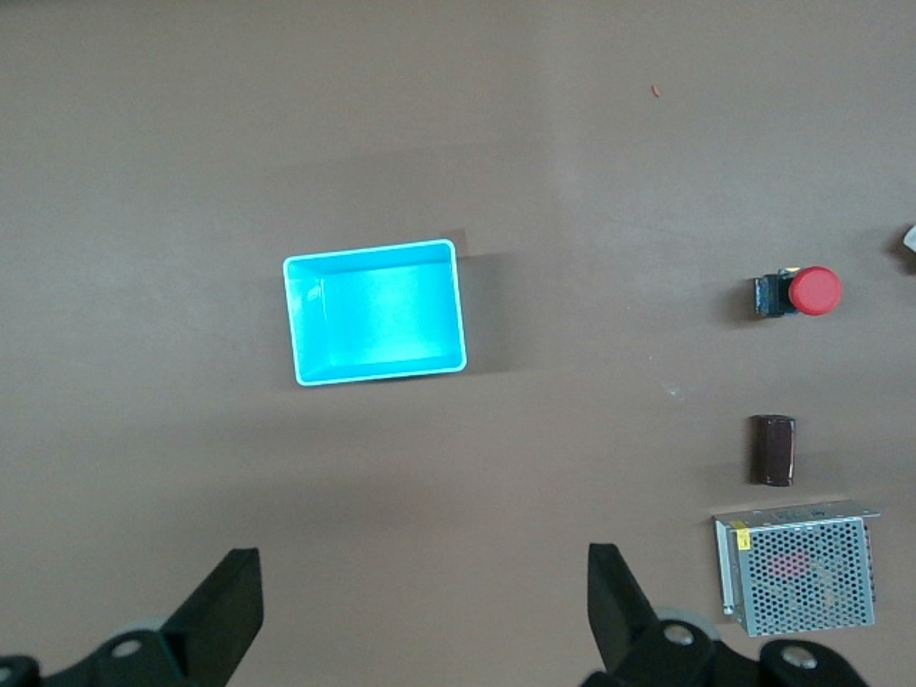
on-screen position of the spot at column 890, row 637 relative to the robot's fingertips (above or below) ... below
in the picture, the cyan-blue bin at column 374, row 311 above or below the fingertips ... above
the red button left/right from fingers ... right by 28.8 cm
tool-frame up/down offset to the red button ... up by 8.5 cm
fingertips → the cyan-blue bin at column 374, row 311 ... 38.5 cm
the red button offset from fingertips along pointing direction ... 27.7 cm
